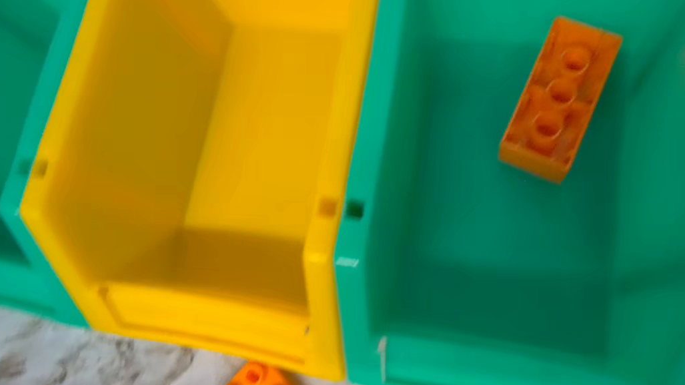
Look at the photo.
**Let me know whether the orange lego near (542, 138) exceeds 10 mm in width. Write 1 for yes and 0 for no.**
1

